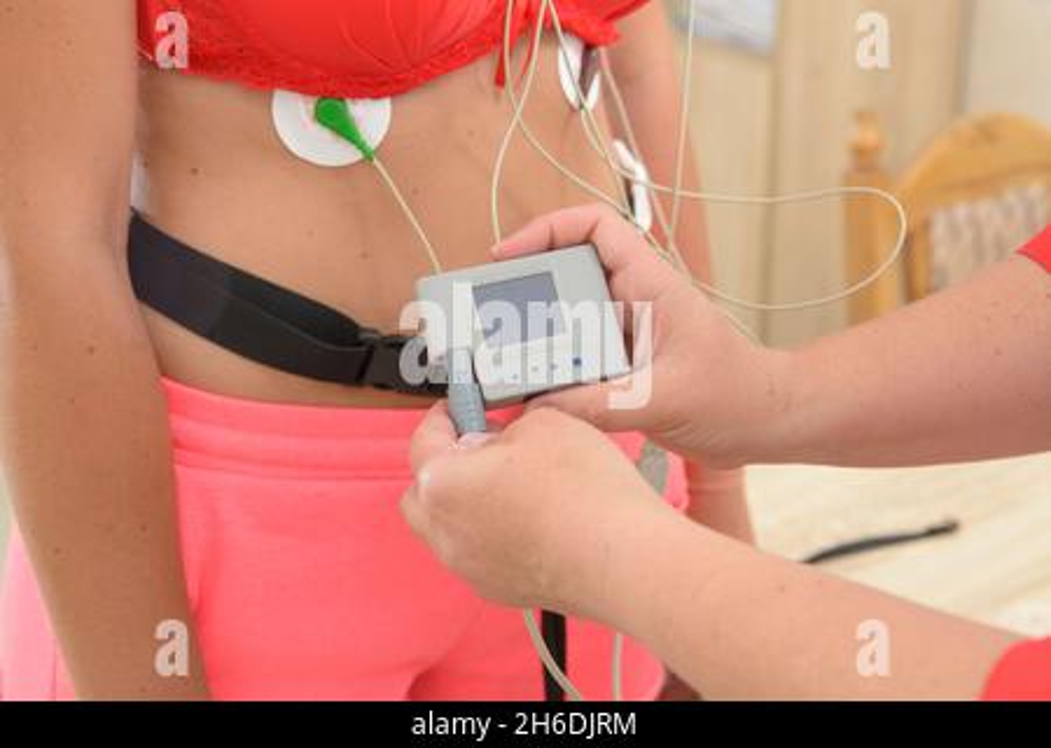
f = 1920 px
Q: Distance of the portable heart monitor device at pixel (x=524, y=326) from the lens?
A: About 102.6 cm.
